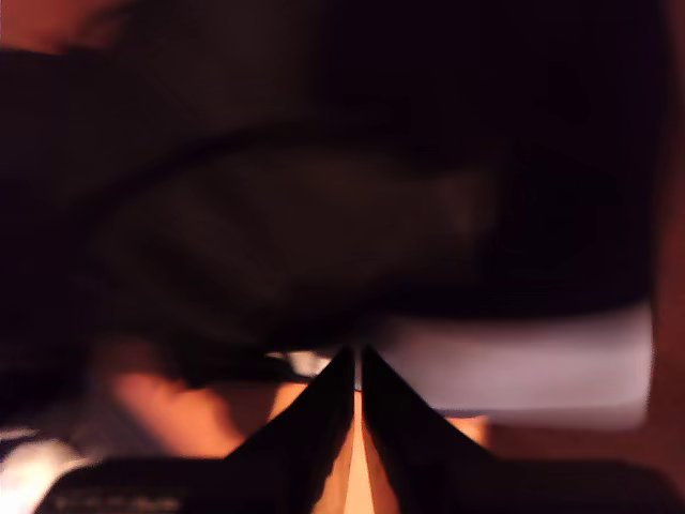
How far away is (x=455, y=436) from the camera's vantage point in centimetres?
8.5

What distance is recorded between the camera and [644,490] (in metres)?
0.053

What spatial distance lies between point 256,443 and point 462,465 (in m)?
0.039

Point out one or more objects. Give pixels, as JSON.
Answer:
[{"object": "shorts", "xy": [322, 214]}, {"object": "white band", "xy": [514, 365]}]

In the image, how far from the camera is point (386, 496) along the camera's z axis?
0.297ft

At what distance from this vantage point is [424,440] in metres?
0.083

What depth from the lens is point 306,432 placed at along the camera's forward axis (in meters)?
0.086

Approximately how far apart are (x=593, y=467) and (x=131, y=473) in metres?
0.053

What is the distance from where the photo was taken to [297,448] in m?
0.081

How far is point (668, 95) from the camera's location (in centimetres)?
11.0

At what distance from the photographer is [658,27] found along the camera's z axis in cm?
10.8

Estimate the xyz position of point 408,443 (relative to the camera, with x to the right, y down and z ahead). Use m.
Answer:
(0.010, 0.032, 0.082)

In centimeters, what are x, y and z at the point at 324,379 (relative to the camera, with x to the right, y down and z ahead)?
(-0.5, 2.7, 10.7)

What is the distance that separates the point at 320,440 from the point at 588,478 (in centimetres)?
4.3
